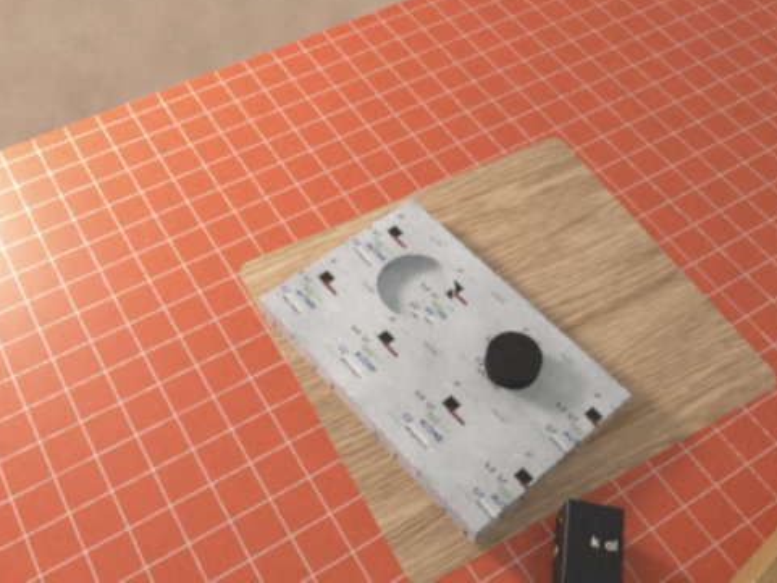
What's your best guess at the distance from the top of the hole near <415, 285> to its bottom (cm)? 0.9 cm.
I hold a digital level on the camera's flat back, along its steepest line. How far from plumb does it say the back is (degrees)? 56°.
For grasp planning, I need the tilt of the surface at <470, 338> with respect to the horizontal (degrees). 0°.
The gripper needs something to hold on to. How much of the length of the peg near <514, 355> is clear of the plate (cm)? 1.2 cm.
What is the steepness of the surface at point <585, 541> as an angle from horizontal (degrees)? 0°.
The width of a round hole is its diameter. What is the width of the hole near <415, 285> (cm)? 5.4 cm.
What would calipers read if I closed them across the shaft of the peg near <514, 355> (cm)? 3.6 cm.
